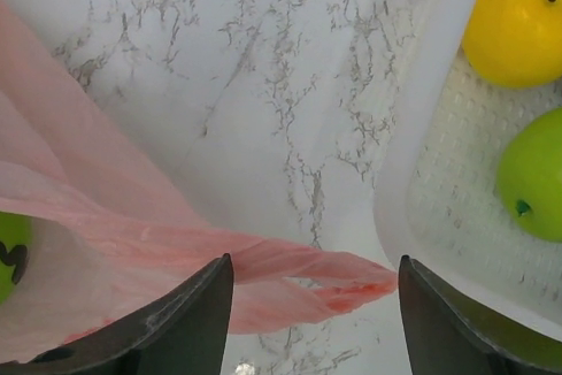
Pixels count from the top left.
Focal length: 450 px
How far is the yellow fruit @ (537, 17) from the end of the gripper fingers? Tell me briefly. Answer: Distance is 8 inches.
